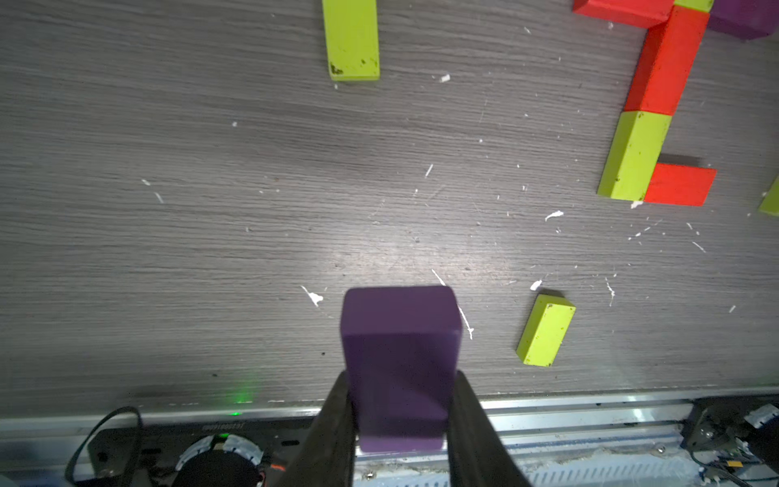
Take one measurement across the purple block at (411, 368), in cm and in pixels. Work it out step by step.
Real size ≈ 2.9 cm
Opposite edges: (347, 370), (455, 367)
Size in the image = sqrt((455 - 347)^2 + (370 - 367)^2) = 108 px
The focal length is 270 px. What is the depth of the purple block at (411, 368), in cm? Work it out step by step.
Distance from the camera = focal length * real size / size in the image = 270 * 2.9 / 108 = 7.2 cm
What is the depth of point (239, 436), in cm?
23.7
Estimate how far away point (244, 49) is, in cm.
16.4
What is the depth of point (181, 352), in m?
0.216
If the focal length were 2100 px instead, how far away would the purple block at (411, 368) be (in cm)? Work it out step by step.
Distance from the camera = focal length * real size / size in the image = 2100 * 2.9 / 108 = 56.4 cm
